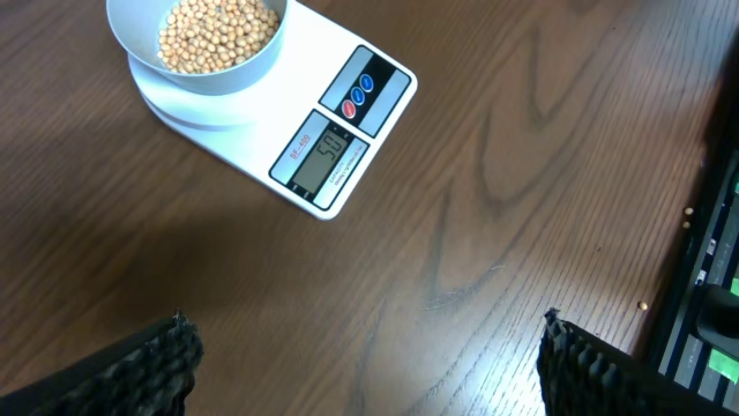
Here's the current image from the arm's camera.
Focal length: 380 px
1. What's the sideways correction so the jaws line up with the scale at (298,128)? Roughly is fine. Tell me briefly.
From here, 6 centimeters to the left.
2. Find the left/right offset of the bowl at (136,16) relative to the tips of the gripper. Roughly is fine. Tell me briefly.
It's 17 centimeters to the left.
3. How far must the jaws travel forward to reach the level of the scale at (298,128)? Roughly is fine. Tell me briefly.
23 centimeters along the approach axis.
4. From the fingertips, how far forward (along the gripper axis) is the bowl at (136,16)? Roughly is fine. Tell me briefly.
22 centimeters.
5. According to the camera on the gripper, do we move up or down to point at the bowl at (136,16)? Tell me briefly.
Up, toward the bowl at (136,16).
